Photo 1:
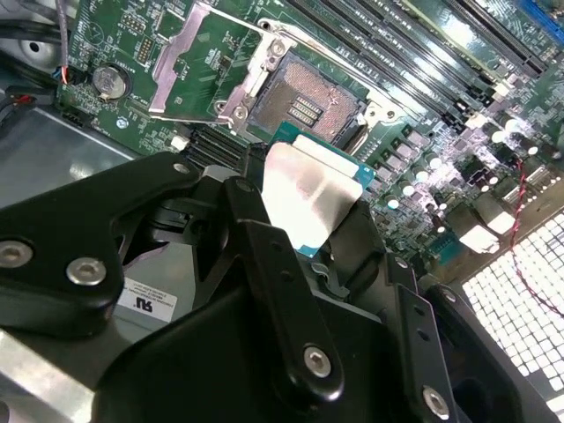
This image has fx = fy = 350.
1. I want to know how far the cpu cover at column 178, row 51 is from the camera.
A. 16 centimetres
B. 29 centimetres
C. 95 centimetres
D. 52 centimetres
A
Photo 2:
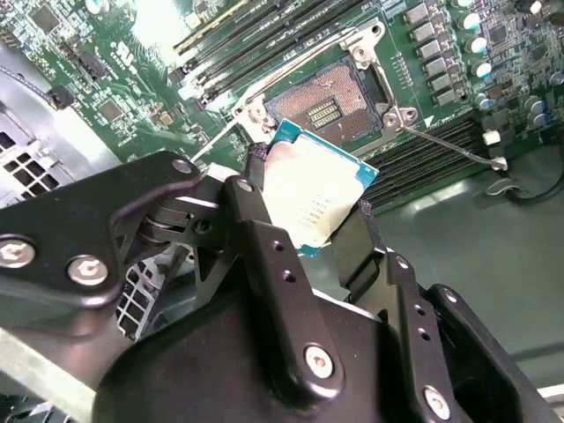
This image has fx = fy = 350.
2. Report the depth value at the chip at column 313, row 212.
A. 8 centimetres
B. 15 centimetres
B
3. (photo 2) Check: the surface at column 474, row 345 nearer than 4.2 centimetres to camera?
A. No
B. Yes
A
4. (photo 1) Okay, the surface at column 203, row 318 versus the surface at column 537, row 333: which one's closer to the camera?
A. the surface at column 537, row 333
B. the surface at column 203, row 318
B
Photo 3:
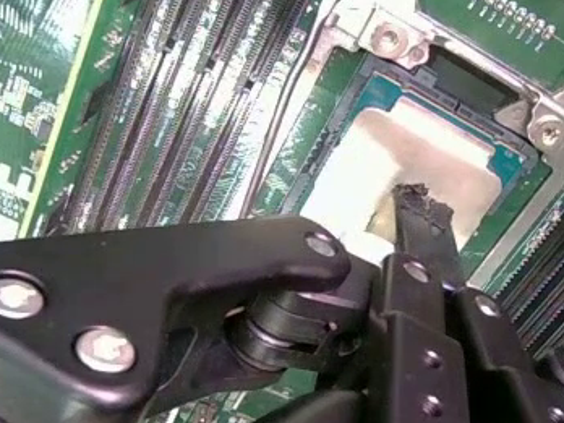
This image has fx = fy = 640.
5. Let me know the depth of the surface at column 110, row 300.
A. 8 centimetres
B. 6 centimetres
A
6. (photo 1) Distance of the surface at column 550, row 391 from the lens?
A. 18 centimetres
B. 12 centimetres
A
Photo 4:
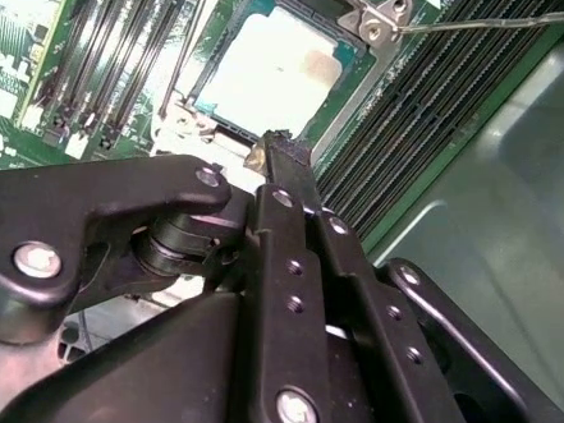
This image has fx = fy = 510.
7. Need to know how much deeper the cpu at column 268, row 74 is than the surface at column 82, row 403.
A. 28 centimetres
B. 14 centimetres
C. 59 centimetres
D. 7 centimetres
B
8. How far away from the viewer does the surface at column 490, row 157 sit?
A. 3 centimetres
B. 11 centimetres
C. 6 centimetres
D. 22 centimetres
D
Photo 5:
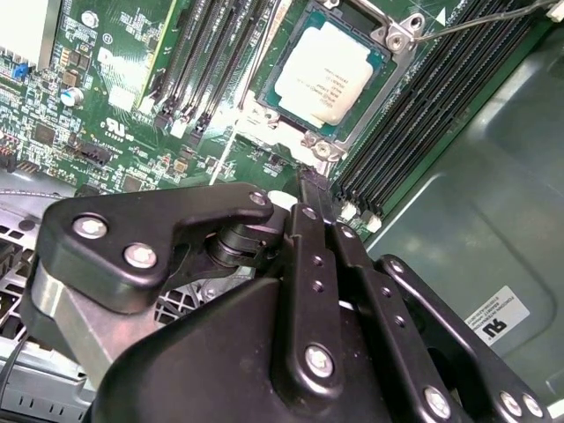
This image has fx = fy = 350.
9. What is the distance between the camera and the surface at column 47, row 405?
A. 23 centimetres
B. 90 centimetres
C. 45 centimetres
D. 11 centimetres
A
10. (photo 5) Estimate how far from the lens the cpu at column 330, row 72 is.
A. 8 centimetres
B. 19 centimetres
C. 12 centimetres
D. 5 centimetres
B
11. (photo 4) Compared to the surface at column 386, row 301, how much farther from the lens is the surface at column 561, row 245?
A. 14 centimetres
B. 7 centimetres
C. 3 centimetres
B
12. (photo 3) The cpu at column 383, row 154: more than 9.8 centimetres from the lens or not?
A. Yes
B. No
A
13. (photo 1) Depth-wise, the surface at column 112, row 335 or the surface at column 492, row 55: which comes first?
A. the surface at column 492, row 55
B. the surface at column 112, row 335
B
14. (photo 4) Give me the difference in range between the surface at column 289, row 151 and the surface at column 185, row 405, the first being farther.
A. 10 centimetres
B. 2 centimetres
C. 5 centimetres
A
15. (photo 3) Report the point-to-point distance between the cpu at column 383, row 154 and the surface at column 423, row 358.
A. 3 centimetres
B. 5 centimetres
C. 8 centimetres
C
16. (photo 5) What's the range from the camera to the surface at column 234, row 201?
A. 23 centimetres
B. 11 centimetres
B
